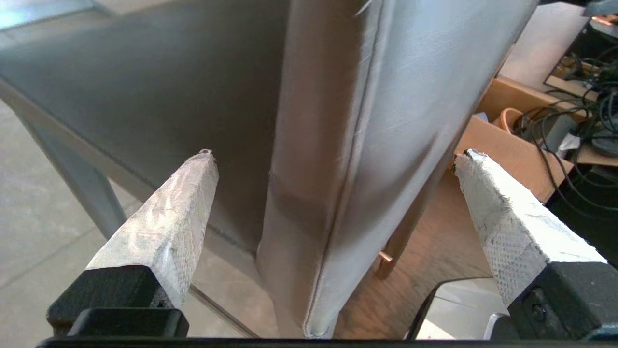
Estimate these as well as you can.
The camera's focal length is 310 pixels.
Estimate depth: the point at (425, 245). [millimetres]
881 mm
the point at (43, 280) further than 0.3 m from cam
yes
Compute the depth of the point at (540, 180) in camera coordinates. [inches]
32.7 in
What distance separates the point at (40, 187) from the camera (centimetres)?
86.0 cm
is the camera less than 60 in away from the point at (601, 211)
yes
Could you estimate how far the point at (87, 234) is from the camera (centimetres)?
78.1 cm
